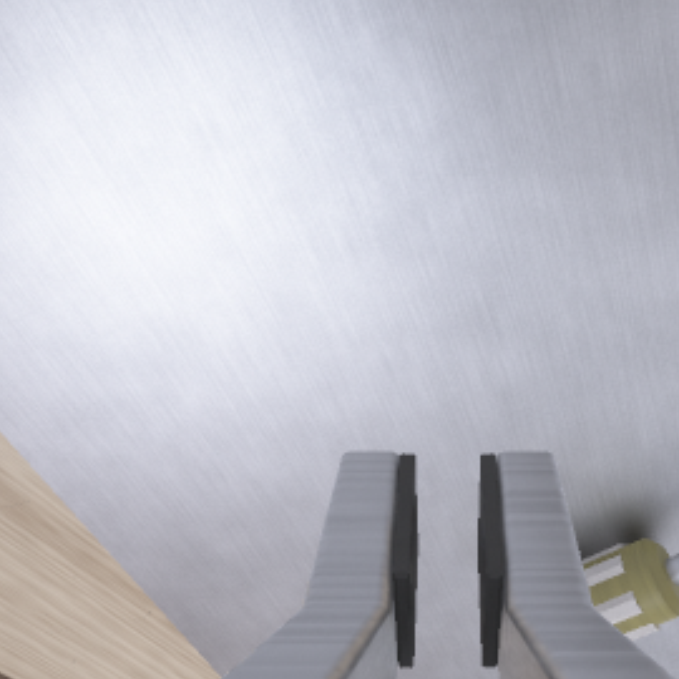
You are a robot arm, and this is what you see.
Lateral offset, tool tip to the screwdriver at (657,579)? I need it in cm.
Answer:
right 5.8
which way to nudge the arm for the point at (665,403), left or right
Answer:
right
How far should I advance the hand so its fingertips are level with the screwdriver at (657,579)? I need it in cm.
Answer:
6.3
What forward advance puts the fingertips level with the point at (365,79)? I need it in cm.
Answer:
7.5
